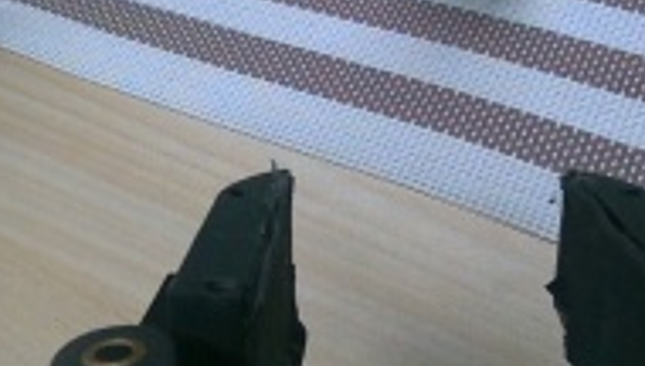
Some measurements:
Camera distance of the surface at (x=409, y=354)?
0.137 m
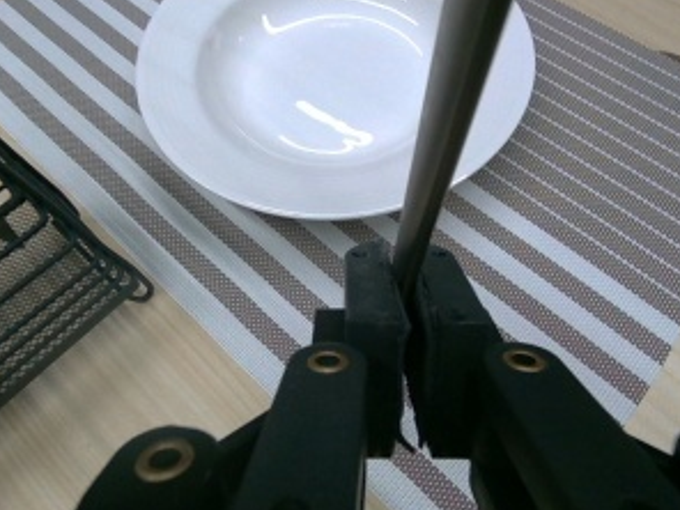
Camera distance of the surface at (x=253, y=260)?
0.254 m
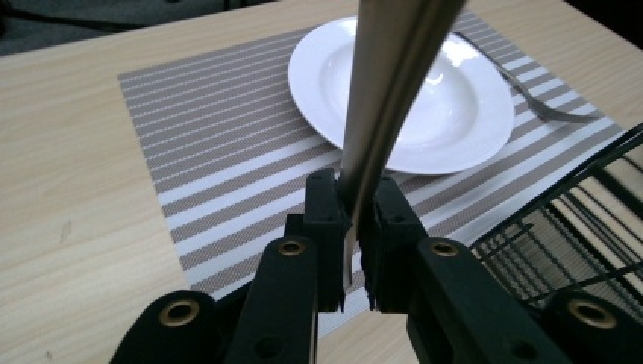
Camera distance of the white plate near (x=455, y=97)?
0.333 m
